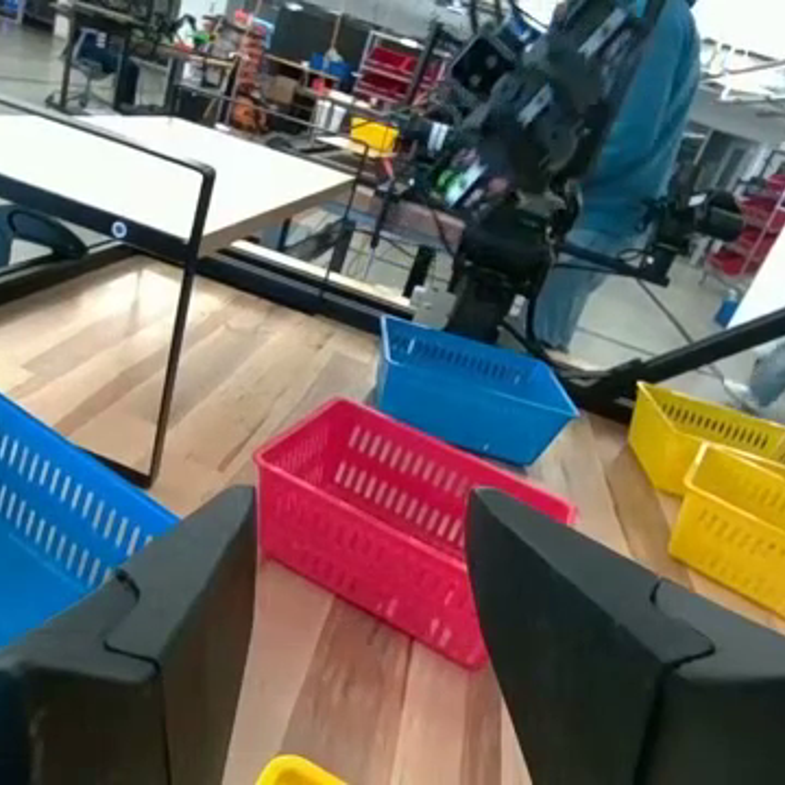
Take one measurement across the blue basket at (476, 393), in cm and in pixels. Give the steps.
Physical size ≈ 14.6 cm
Opposite edges: (377, 367), (565, 423)
Size in pixels = √((565 - 377)² + (423 - 367)²) = 196 px
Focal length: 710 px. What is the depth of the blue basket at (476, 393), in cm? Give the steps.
Distance from the camera = focal length · physical size / size in pixels = 710 · 14.6 / 196 = 52.9 cm
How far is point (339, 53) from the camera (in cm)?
331.1
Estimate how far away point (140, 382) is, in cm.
50.6
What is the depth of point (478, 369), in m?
0.636
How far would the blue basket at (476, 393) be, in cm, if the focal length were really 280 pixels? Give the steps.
Distance from the camera = focal length · physical size / size in pixels = 280 · 14.6 / 196 = 20.9 cm
